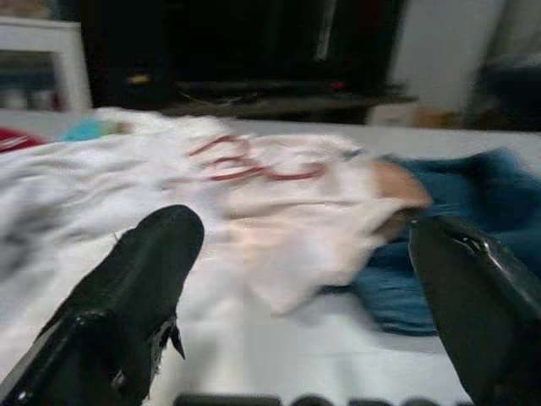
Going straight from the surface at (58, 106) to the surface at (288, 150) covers 1.132 m.
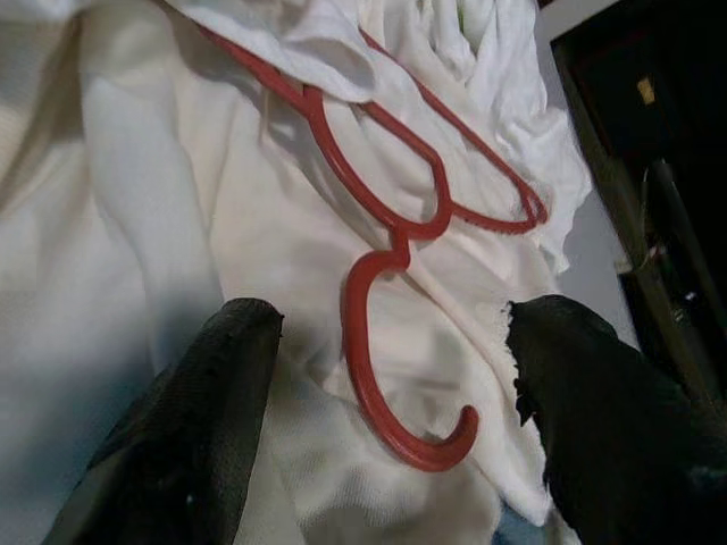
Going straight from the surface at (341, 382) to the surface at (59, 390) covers 0.068 m.
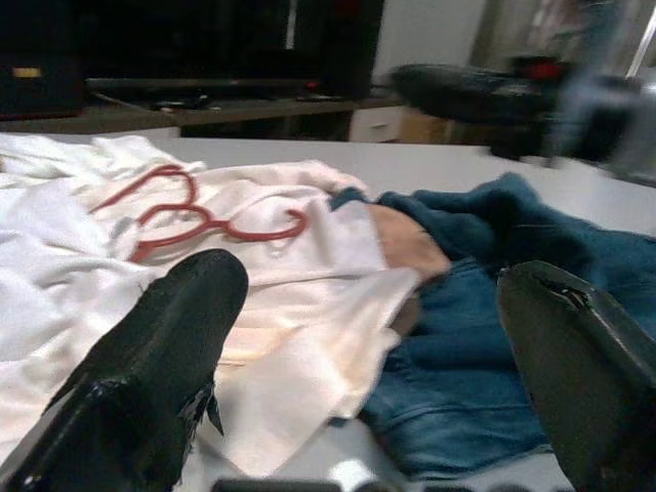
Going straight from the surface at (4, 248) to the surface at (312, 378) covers 0.185 m.
